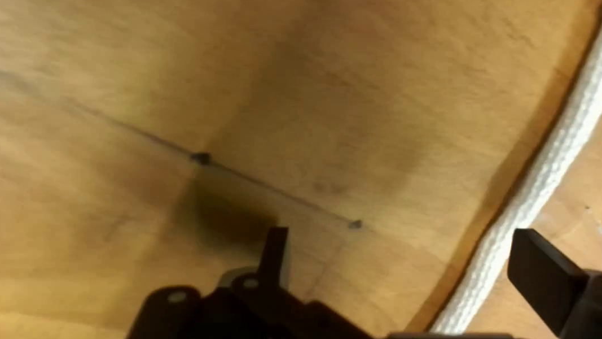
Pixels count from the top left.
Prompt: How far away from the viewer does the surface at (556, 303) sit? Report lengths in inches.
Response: Roughly 4.9 inches from the viewpoint.

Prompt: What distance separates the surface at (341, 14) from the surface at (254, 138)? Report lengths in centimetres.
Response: They're about 4.9 centimetres apart.

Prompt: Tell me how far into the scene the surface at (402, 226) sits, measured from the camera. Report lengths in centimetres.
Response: Somewhere near 18.1 centimetres.

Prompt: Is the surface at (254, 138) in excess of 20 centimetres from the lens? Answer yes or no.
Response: no

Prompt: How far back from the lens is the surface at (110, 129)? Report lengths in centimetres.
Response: 12.8 centimetres or so.

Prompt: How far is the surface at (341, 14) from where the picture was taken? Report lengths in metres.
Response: Depth: 0.134 metres.

